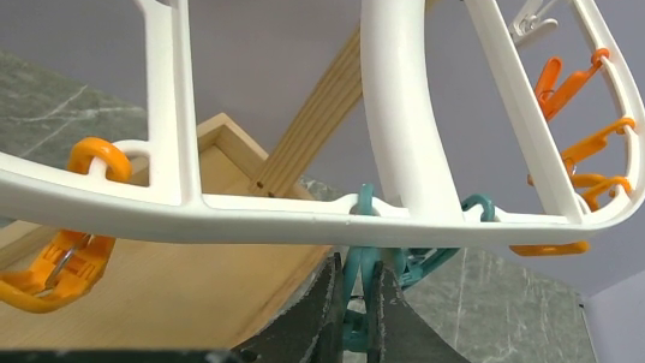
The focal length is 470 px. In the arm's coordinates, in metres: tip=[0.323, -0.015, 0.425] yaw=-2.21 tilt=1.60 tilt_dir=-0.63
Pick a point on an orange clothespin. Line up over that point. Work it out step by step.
Orange clothespin: at (70, 263)
Going straight down, the gripper lands at: (364, 271)
Error right in the image ≈ -0.076 m
Error up in the image ≈ -0.019 m
Image right, in the arm's axes = (cos(yaw), sin(yaw)) = (cos(-2.21), sin(-2.21)) = (-0.597, -0.803)
Image up, in the arm's axes = (-sin(yaw), cos(yaw)) = (0.803, -0.597)
Move = error right * image right + error up * image up = -0.076 * (-0.597, -0.803) + (-0.019) * (0.803, -0.597) = (0.030, 0.072) m
Goal = tip + move = (0.323, -0.015) + (0.030, 0.072) = (0.353, 0.057) m
Distance to move = sqrt(0.030^2 + 0.072^2) = 0.078 m
Already lined up (within 0.02 m)? 0.078 >= 0.02, so no
